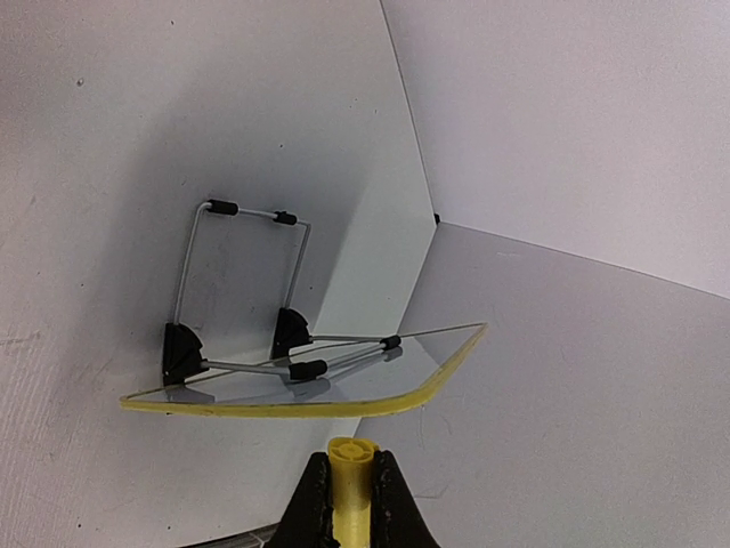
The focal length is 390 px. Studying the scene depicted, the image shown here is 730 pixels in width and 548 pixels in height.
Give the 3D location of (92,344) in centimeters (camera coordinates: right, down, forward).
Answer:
(-17.8, 5.3, 21.9)

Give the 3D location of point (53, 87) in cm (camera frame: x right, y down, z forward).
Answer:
(-16.7, -9.9, 15.4)

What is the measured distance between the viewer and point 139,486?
27.3 centimetres

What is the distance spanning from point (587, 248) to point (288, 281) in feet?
2.416

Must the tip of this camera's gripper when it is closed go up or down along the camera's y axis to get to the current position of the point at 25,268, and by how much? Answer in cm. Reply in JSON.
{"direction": "up", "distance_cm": 5.1}

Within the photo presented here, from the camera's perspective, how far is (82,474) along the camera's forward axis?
0.218m

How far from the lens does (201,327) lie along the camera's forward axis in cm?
31.4

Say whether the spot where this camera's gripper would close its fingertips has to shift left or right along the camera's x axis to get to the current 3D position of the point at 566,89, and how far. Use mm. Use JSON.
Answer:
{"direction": "right", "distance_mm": 315}

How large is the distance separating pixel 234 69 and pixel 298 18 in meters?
0.099

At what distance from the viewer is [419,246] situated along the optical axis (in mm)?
846

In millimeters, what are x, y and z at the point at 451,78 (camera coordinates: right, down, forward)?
(155, -303, 564)

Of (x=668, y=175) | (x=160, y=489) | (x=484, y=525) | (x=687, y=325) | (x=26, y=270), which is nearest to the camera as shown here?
(x=26, y=270)

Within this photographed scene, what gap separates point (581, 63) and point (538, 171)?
0.263m

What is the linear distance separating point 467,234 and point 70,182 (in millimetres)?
899

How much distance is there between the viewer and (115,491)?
0.248 m

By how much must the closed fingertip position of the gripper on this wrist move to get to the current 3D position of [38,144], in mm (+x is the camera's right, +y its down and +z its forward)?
(-175, -119, 63)

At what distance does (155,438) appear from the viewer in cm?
28.5

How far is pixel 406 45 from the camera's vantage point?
53.6 cm

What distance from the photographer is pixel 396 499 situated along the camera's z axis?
6.9 cm

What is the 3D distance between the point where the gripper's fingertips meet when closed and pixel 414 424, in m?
0.756

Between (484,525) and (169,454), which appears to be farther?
(484,525)

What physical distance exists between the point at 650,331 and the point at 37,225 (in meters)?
1.039

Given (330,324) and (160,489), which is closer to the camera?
(160,489)

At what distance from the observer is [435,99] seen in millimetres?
623

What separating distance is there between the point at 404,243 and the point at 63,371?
0.624 metres

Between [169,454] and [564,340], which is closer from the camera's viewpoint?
[169,454]

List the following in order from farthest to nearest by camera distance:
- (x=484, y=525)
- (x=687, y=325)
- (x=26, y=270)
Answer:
(x=687, y=325) > (x=484, y=525) > (x=26, y=270)
